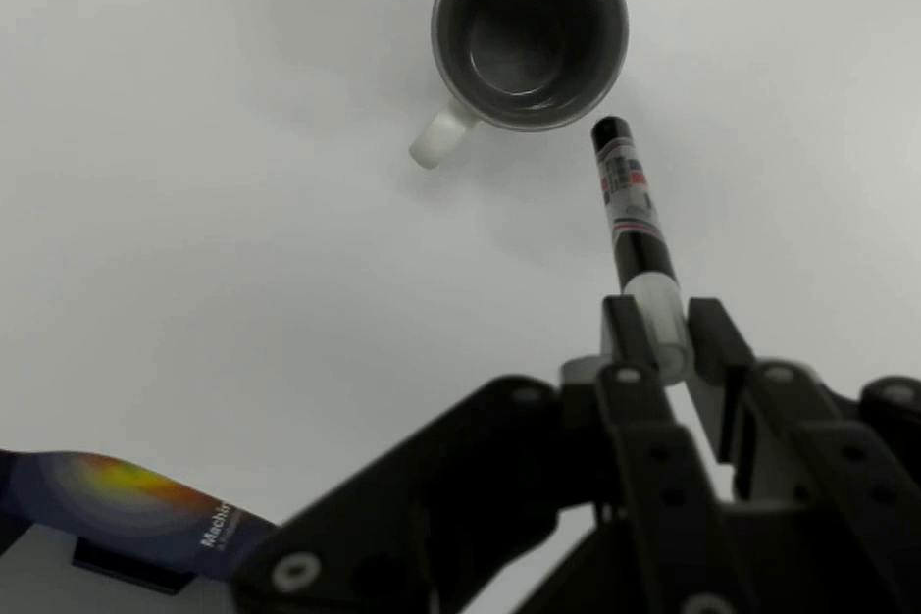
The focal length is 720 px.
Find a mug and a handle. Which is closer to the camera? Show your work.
Mug: at (531, 19), depth ≈ 41.7 cm
Handle: at (452, 122), depth ≈ 33.1 cm
Depths: 33.1 < 41.7
Closer: handle
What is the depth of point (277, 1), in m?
0.411
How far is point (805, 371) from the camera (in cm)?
13.0
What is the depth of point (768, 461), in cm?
11.8
